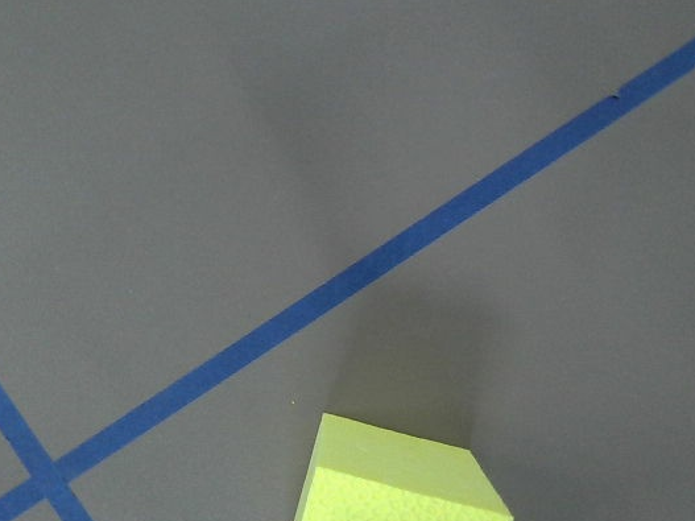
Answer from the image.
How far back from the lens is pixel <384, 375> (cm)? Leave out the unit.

24.1

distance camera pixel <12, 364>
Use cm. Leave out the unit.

23.7

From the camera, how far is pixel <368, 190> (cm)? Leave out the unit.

23.9

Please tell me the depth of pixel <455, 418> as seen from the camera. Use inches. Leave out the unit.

9.5

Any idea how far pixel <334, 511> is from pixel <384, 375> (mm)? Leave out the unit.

71

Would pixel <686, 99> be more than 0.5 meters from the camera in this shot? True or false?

false

